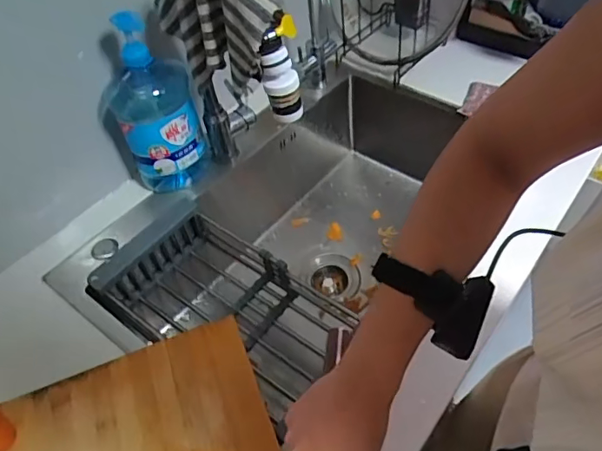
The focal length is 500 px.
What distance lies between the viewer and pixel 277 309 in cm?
75.9

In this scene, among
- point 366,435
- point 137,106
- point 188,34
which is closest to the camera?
point 366,435

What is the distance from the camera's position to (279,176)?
39.52 inches

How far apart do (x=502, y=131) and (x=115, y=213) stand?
621 mm

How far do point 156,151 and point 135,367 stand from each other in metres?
0.31

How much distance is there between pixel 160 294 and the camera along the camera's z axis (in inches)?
32.72

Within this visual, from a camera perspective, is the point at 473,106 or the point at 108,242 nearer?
the point at 108,242

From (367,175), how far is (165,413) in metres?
0.67

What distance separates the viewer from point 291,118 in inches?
25.17

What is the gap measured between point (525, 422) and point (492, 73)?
0.79 metres

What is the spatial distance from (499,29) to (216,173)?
640mm

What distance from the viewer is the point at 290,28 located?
55.9cm

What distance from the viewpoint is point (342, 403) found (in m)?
0.40

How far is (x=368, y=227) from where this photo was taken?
3.215ft

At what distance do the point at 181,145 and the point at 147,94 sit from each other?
8.7cm

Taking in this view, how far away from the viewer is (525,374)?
1.374 ft

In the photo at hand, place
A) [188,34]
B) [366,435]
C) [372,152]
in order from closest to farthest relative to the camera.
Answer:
[366,435] → [188,34] → [372,152]

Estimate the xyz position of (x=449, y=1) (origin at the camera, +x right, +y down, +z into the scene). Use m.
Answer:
(0.304, -0.459, 0.996)

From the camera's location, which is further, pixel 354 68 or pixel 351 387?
pixel 354 68

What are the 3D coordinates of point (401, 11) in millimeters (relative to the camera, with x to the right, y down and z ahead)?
(199, -423, 968)

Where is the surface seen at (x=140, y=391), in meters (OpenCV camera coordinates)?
(-0.178, 0.185, 0.575)

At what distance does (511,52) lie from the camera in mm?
986
